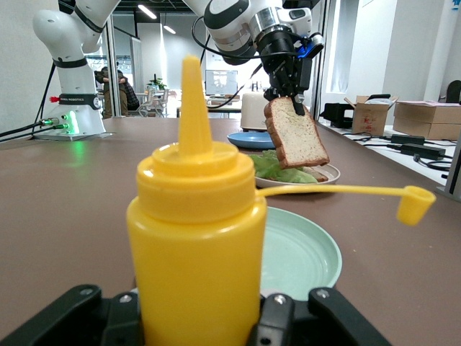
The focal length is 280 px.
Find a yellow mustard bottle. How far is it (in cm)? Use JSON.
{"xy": [196, 216], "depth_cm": 7.3}
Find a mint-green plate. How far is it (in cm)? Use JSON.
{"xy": [301, 255], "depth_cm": 29.8}
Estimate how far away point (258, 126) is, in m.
1.16
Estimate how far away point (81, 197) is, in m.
0.46
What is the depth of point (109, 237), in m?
0.34
